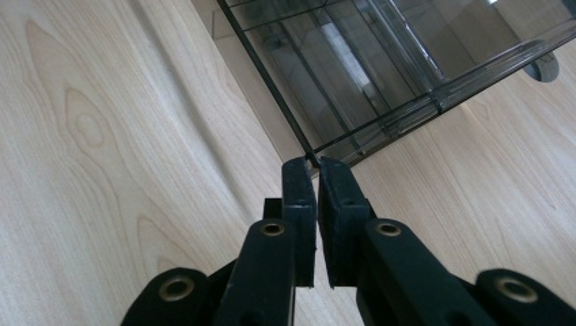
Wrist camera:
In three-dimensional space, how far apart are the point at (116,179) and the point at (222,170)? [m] about 0.065 m
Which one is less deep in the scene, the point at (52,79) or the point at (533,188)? the point at (52,79)
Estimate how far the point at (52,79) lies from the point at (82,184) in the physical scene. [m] about 0.074 m
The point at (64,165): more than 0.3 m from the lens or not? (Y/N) N
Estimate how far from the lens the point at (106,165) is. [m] about 0.183 m
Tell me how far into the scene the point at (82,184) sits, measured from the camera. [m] about 0.177 m
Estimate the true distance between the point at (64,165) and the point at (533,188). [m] about 0.352 m
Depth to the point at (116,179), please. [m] about 0.182 m
